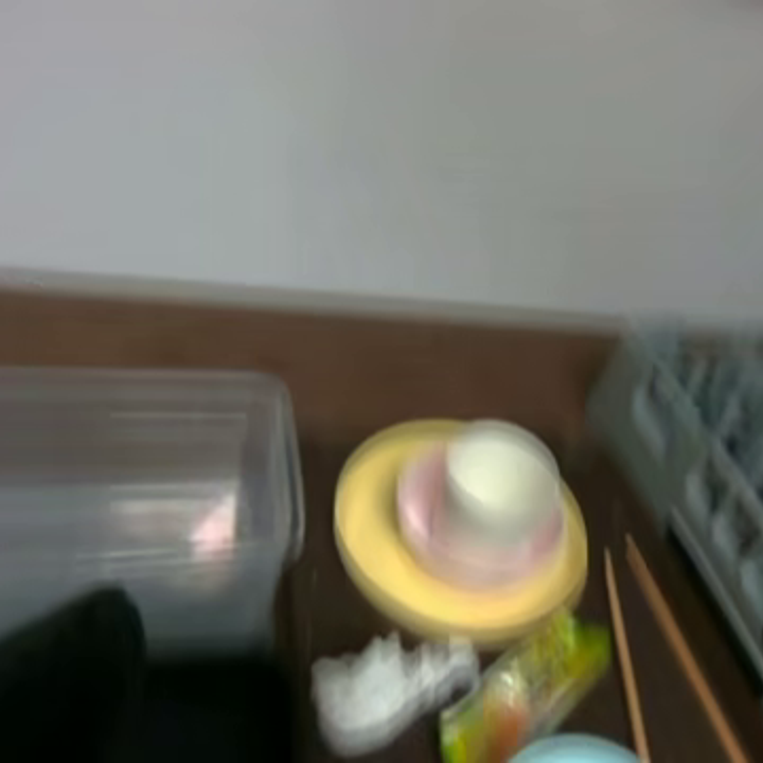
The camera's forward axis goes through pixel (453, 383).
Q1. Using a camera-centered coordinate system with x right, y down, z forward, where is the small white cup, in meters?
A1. (0.032, 0.064, 0.453)

